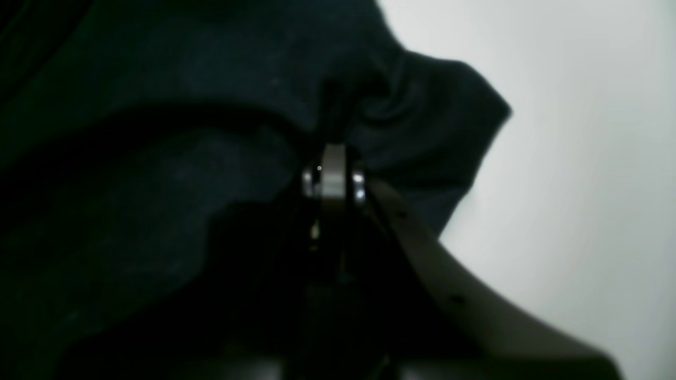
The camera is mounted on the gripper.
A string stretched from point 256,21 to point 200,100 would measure 4 centimeters.
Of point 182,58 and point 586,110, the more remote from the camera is point 586,110.
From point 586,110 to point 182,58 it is 20 centimeters.
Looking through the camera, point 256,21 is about 13 centimeters away.
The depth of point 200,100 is 13 centimeters.
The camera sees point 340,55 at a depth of 13 centimeters.
